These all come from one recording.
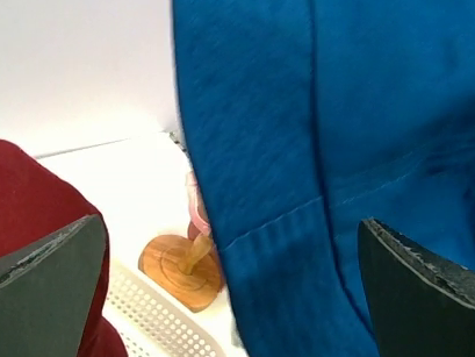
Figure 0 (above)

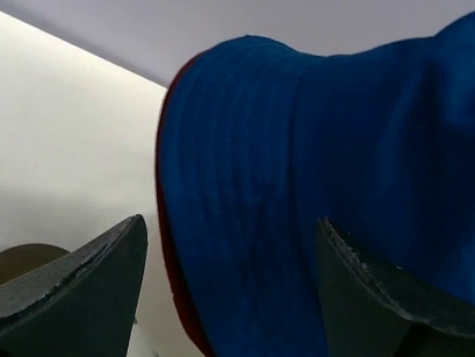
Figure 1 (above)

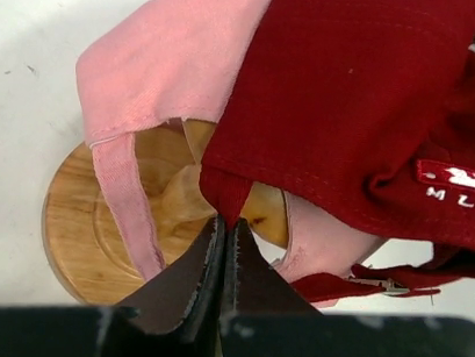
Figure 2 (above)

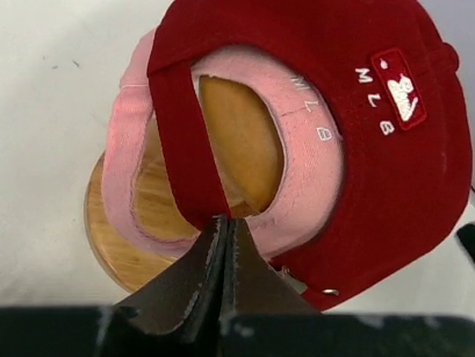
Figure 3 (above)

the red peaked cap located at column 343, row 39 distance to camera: 16.4 cm
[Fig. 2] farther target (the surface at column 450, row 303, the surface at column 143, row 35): the surface at column 450, row 303
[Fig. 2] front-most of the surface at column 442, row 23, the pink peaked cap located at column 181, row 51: the surface at column 442, row 23
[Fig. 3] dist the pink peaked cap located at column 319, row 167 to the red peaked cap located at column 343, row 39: 4.7 cm
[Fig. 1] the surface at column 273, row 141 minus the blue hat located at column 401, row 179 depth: 2.5 cm
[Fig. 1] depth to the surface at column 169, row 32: 59.0 cm
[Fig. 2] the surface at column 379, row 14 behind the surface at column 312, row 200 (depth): 2.2 cm
